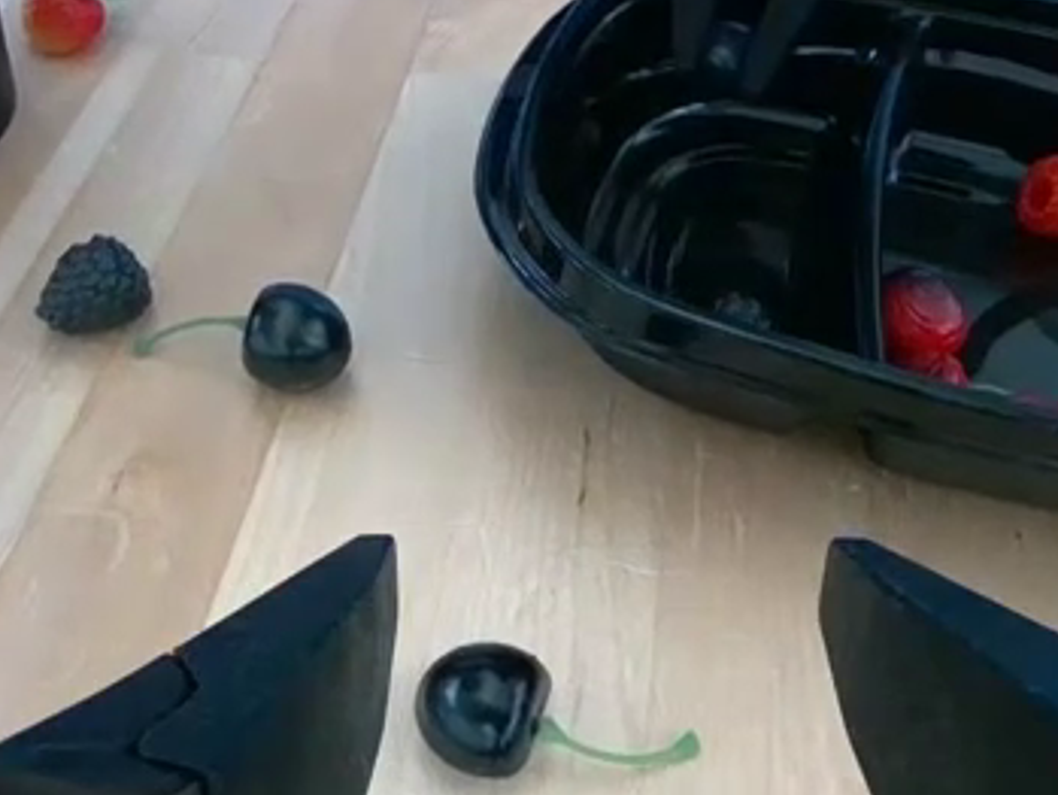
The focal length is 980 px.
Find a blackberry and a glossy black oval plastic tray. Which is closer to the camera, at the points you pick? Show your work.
Blackberry: at (98, 292), depth ≈ 23.9 cm
Glossy black oval plastic tray: at (704, 213), depth ≈ 28.0 cm
Comparison: 23.9 < 28.0
Closer to the camera: blackberry
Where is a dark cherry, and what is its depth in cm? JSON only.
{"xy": [292, 326], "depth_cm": 23.0}
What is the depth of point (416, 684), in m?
0.200
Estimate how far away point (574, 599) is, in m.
0.213
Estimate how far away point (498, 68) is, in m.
0.321
